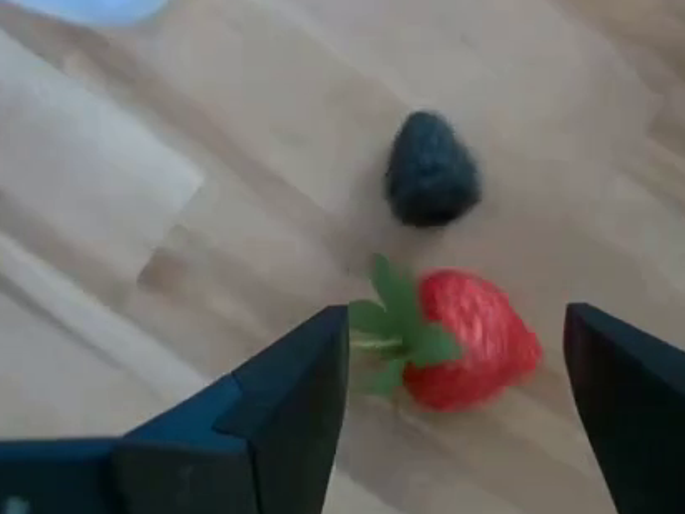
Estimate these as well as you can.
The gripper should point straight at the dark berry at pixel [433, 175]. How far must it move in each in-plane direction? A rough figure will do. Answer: 0in to the left, 1in up.
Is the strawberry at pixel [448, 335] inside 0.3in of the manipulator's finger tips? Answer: No.
